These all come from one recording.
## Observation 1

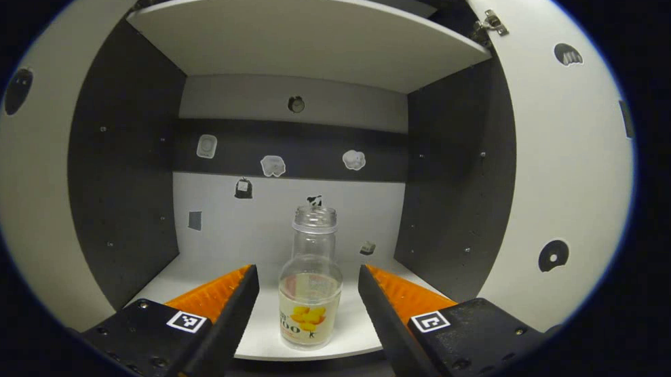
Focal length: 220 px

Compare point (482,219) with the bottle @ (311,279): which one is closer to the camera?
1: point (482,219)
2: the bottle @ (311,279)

2

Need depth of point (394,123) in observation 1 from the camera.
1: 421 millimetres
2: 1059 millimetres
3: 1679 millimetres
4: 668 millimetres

1

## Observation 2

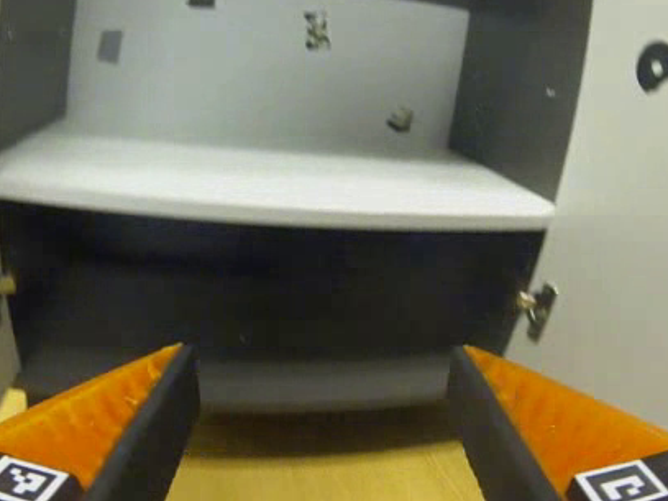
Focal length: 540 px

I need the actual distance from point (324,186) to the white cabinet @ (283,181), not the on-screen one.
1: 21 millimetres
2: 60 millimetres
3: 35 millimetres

3

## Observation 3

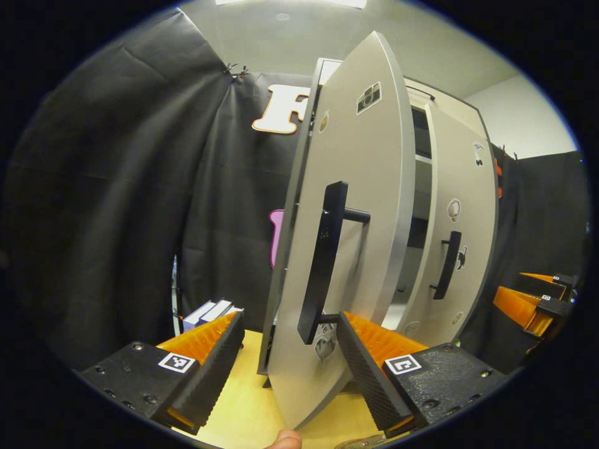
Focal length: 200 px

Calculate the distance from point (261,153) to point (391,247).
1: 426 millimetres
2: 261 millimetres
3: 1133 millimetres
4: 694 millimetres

4

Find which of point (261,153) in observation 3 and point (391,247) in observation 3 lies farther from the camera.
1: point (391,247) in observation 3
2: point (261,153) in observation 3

2

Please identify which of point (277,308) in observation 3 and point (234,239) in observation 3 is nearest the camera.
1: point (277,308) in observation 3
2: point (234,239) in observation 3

1

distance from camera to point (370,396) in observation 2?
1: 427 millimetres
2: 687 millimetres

1

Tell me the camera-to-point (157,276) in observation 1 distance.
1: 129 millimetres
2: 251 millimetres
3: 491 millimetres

2

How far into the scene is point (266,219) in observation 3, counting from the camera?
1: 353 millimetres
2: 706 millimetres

2

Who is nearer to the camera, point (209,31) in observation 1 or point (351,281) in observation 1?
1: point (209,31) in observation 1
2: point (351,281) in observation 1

1

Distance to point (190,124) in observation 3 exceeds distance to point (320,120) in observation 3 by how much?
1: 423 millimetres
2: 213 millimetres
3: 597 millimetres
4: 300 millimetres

2

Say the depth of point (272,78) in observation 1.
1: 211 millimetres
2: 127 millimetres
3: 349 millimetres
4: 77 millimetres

3

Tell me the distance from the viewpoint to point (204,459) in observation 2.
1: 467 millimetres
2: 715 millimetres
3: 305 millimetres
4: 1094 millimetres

1

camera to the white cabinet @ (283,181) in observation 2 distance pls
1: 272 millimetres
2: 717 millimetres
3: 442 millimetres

3

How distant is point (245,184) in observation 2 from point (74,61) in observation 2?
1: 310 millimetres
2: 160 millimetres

1

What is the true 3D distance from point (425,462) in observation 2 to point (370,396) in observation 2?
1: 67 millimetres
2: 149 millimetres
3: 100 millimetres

2

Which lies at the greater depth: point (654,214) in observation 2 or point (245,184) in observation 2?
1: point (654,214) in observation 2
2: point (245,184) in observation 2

2

